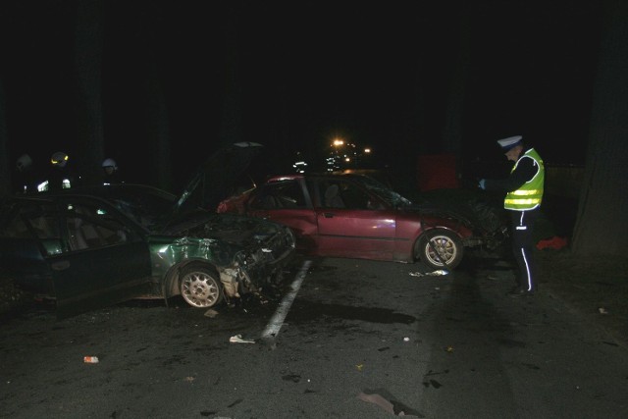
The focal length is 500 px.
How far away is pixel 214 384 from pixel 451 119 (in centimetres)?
1925

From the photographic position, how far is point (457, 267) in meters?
7.73

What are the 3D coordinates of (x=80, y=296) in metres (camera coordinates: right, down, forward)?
(-2.28, 0.85, 4.90)

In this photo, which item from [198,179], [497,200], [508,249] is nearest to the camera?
[198,179]

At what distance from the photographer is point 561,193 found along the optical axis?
20.8 metres

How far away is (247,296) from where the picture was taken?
6.17 meters

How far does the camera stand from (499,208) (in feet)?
34.7

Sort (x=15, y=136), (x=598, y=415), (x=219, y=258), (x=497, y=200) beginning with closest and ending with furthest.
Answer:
(x=598, y=415) < (x=219, y=258) < (x=497, y=200) < (x=15, y=136)

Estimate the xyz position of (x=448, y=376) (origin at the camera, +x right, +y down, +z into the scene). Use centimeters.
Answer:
(106, 131, 395)

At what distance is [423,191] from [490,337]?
15.8 meters

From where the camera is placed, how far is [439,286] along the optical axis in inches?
262

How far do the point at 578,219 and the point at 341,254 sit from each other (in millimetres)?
3887

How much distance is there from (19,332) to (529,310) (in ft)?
17.9

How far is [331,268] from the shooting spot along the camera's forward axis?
25.6 ft

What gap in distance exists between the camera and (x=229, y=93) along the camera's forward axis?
691 inches

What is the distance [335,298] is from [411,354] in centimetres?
185

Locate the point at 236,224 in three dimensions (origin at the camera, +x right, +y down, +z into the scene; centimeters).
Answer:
(-103, 20, 670)

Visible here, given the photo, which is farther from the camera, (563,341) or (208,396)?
(563,341)

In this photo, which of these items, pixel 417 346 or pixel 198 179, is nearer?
pixel 417 346

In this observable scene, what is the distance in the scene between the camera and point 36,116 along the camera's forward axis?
2506 centimetres

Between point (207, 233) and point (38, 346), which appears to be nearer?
point (38, 346)

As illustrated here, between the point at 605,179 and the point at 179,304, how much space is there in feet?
21.6

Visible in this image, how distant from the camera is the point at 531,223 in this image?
19.6 feet
